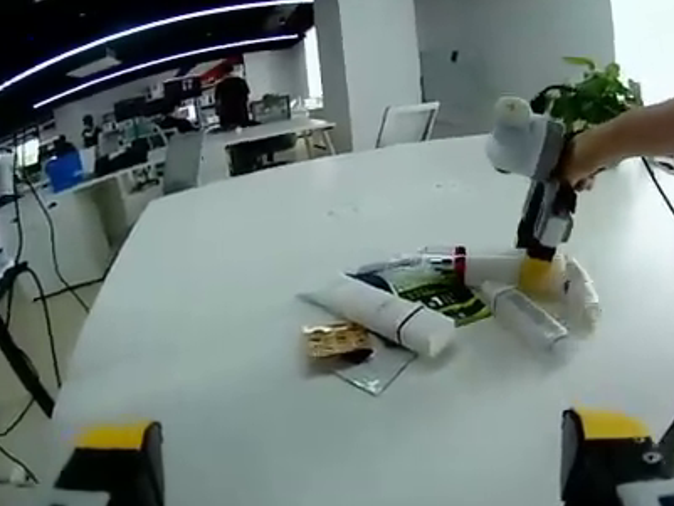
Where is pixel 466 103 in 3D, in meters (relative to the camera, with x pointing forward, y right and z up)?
(3.154, 1.271, 1.503)

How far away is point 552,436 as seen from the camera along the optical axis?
19.8 centimetres

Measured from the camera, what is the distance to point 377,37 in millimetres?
2620

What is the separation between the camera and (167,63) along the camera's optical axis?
498.5 centimetres

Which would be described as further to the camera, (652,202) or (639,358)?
(652,202)

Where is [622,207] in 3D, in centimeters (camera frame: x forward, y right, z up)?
(53.4, 56.7, 9.3)

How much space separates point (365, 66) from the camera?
269.9cm

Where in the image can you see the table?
(325, 407)

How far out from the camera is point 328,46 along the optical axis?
2794 millimetres

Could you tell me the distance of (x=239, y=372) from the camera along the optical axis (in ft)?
1.042

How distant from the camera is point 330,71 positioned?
2.892 meters

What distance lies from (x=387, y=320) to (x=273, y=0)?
5235 mm

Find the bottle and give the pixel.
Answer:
[488, 264]

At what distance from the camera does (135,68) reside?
4745 millimetres

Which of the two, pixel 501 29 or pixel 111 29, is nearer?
pixel 501 29

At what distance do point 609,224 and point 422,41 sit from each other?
3.804 meters

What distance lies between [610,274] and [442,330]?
267 mm

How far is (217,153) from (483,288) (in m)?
2.264

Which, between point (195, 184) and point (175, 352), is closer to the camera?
point (175, 352)
